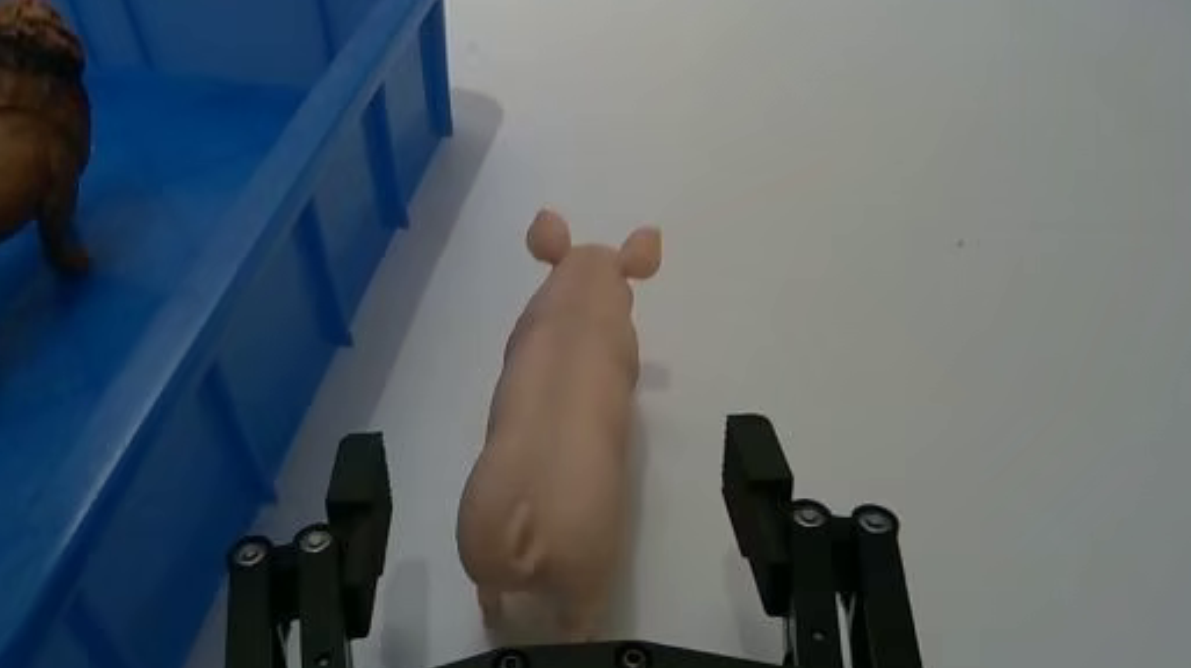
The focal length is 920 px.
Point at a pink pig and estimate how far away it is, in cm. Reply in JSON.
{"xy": [565, 407], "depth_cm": 17.3}
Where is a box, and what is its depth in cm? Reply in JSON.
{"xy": [351, 209], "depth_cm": 23.8}
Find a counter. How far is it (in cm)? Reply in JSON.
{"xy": [953, 128], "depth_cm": 31.6}
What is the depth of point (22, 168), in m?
0.234
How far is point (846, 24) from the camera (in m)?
0.366
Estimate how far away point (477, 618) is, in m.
0.195
